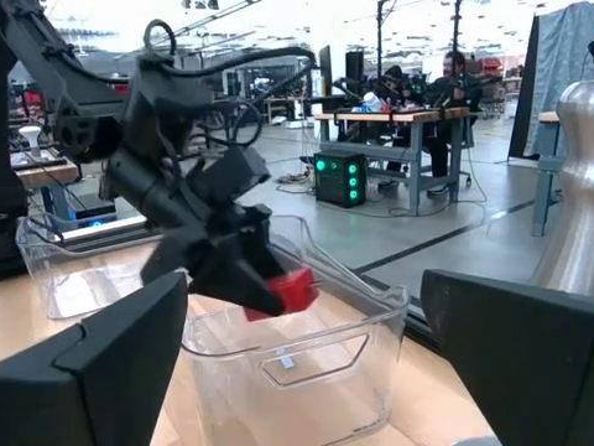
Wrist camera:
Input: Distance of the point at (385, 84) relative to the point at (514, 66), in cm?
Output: 255.6 centimetres
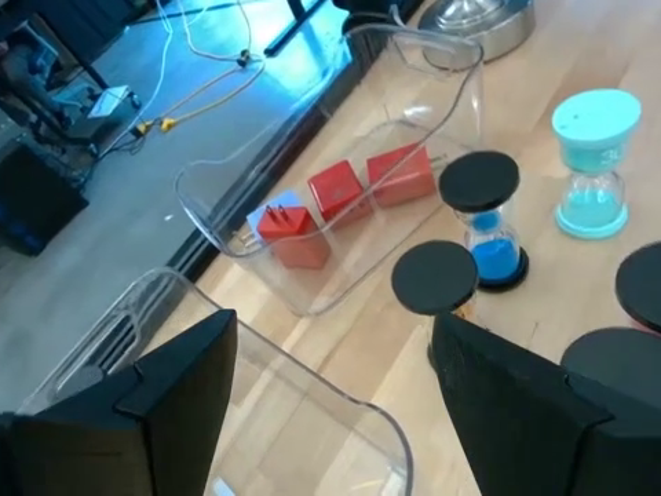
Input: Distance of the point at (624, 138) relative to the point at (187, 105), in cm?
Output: 296.6 centimetres
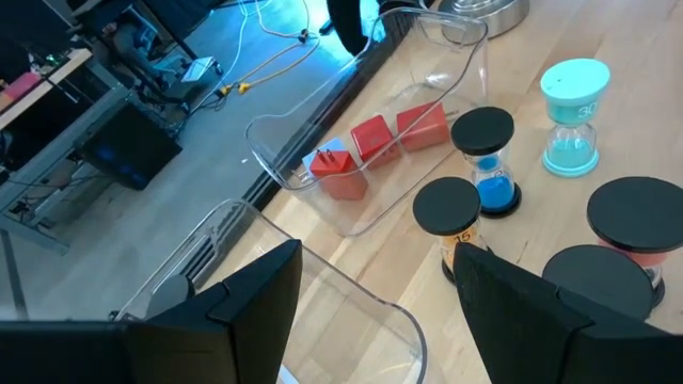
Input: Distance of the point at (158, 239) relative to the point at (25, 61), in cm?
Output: 195.1 centimetres
